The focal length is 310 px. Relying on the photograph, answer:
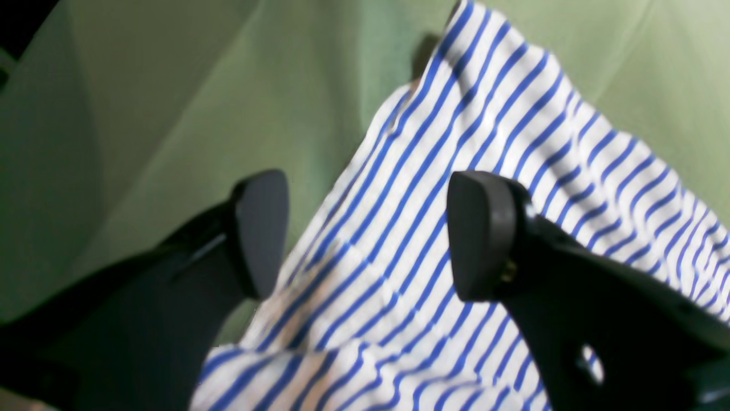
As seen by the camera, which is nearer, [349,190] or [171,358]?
[171,358]

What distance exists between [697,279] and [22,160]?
1.670ft

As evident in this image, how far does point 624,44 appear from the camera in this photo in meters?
0.247

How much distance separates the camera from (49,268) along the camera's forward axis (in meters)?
0.193

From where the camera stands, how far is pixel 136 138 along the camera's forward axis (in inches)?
7.76

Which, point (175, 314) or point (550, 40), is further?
point (550, 40)

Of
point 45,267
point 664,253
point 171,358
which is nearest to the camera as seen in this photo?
point 171,358

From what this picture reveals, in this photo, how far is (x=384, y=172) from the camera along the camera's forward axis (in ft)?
0.717

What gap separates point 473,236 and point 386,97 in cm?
15.9

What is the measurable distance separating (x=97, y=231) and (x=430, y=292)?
226mm

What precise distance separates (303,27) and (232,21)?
0.045 meters

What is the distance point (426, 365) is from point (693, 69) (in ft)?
1.087

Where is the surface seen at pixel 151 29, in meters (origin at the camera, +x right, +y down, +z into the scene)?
(-0.140, -0.114, 0.195)

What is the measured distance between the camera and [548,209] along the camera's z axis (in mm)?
238

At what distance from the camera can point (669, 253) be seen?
25.8cm

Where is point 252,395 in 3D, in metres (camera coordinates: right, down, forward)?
(-0.081, 0.127, 0.210)

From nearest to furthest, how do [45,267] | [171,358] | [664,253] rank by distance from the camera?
[171,358]
[45,267]
[664,253]

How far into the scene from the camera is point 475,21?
0.215m

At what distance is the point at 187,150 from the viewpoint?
0.202m

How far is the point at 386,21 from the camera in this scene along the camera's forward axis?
21.7cm

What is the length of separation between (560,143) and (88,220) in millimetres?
328

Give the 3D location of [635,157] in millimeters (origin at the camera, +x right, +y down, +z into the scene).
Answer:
(214, -42, 249)

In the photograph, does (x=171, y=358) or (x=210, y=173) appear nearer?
(x=171, y=358)
